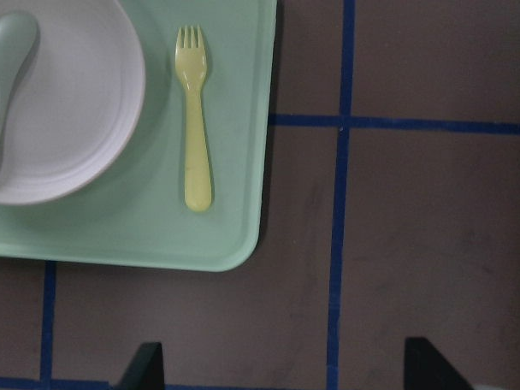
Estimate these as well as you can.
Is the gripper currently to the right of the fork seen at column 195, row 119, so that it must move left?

Yep

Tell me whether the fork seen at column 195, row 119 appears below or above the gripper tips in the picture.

Above

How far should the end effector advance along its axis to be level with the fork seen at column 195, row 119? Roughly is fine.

Approximately 7 in

